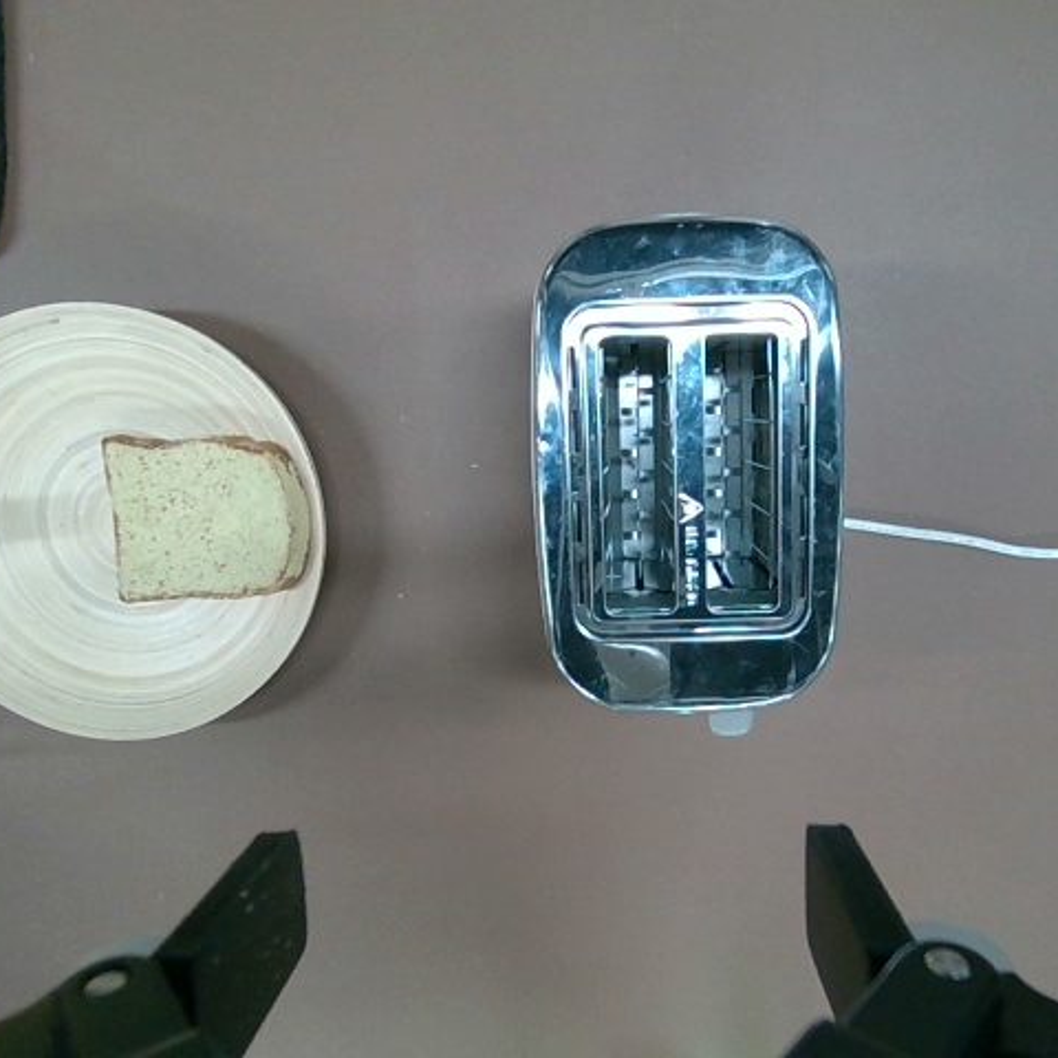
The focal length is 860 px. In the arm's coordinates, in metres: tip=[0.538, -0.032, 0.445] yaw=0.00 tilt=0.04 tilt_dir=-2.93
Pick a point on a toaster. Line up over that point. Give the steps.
Toaster: at (686, 331)
Where the gripper would land: (609, 578)
Error right in the picture ≈ 0.039 m
Error up in the picture ≈ 0.124 m
Picture right, in the arm's axes = (cos(yaw), sin(yaw)) = (cos(0.00), sin(0.00)) = (1.000, 0.000)
Picture up, in the arm's axes = (-sin(yaw), cos(yaw)) = (0.000, 1.000)
Move = error right × picture right + error up × picture up = 0.039 × (1.000, 0.000) + 0.124 × (0.000, 1.000) = (0.039, 0.124) m
New position = tip + move = (0.538, -0.032) + (0.039, 0.124) = (0.577, 0.092) m
Distance to move = √(0.039² + 0.124²) = 0.130 m
Lined up to begin with (within 0.02 m)? 0.130 ≥ 0.02, so no
